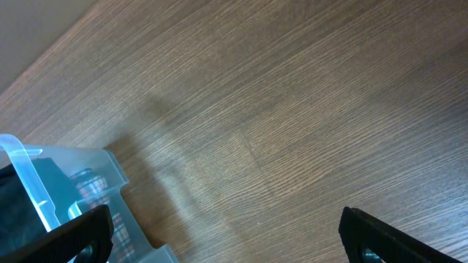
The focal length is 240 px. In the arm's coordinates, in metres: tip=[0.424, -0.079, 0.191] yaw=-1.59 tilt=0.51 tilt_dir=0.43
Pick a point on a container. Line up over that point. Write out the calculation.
Container: pixel (44, 182)
Spot straight below the gripper: (271, 163)
Error right in the image: about -0.203 m
Error up in the image: about -0.012 m
Image right, in the arm's axes = (cos(yaw), sin(yaw)) = (cos(-1.59), sin(-1.59)) = (-0.019, -1.000)
Image up, in the arm's axes = (-sin(yaw), cos(yaw)) = (1.000, -0.019)
Move = error right * image right + error up * image up = -0.203 * (-0.019, -1.000) + (-0.012) * (1.000, -0.019) = (-0.008, 0.203) m
New position = tip + move = (0.424, -0.079) + (-0.008, 0.203) = (0.416, 0.124) m
Length of the move = sqrt((-0.008)^2 + 0.203^2) = 0.203 m
Lined up already (within 0.02 m)? 0.203 >= 0.02, so no
